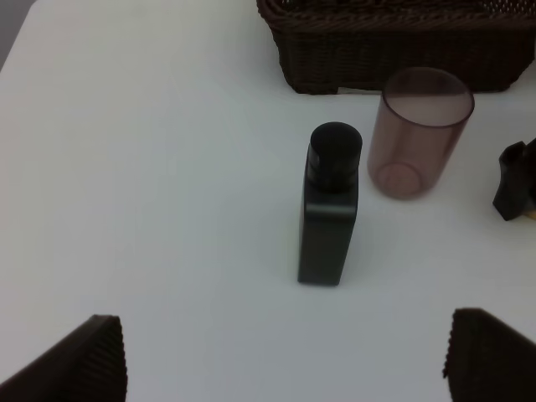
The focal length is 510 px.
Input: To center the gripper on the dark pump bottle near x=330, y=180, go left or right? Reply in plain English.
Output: Right, that's it.
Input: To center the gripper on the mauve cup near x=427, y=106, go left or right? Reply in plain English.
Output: Right, that's it.
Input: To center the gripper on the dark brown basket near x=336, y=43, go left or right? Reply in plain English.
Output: Right, that's it.
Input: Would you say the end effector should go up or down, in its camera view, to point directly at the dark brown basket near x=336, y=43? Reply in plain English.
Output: Up, in its own frame.
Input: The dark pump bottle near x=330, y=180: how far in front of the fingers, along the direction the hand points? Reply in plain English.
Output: 7.3 inches or so.
